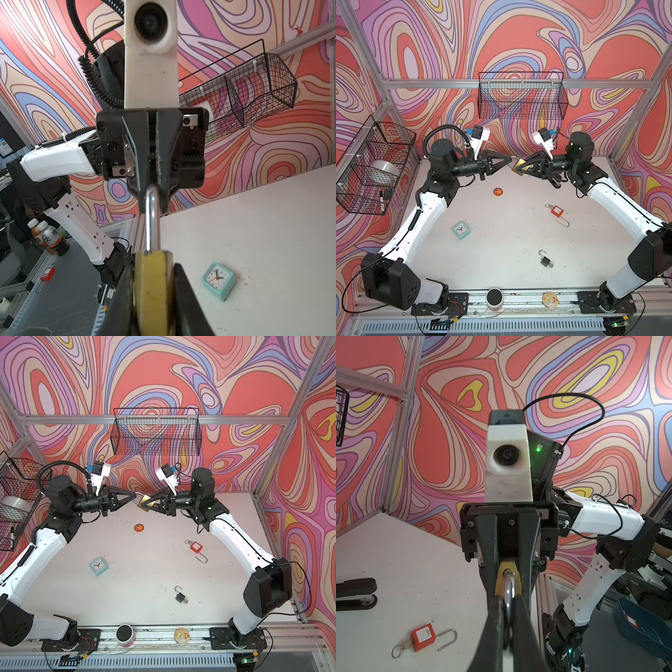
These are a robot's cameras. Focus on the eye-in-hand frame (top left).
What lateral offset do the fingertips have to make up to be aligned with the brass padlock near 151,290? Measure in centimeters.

right: 0.1 centimeters

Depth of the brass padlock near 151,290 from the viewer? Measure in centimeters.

6.7 centimeters

